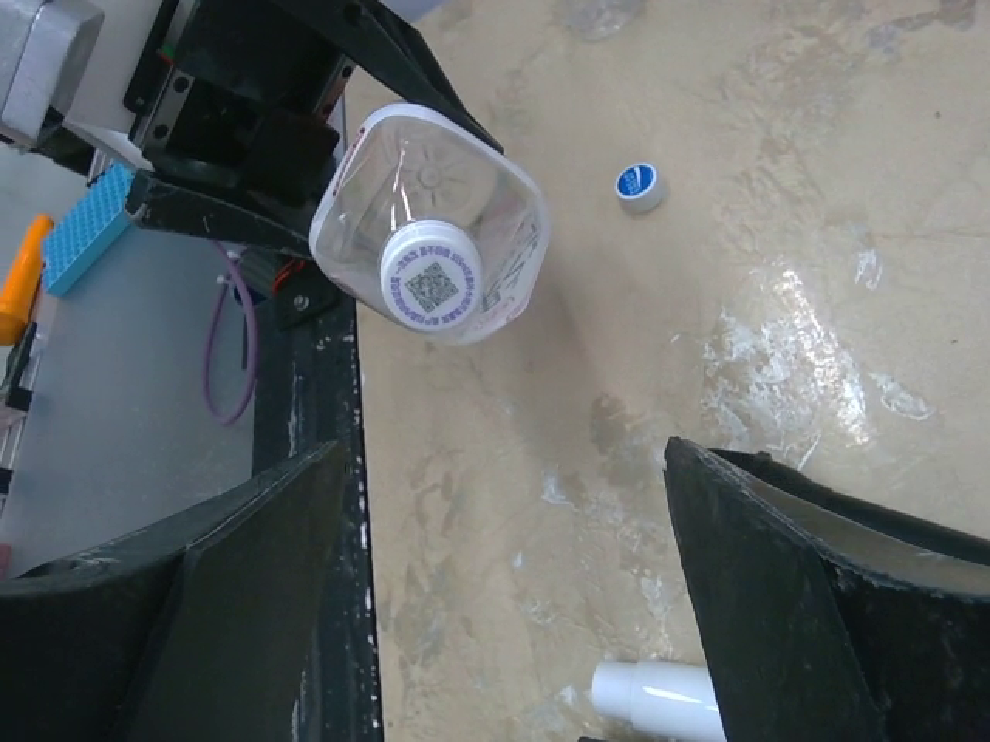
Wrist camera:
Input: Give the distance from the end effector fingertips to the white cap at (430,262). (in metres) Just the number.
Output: 0.059
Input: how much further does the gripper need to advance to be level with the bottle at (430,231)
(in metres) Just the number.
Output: 0.060
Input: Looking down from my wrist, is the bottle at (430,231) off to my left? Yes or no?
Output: yes
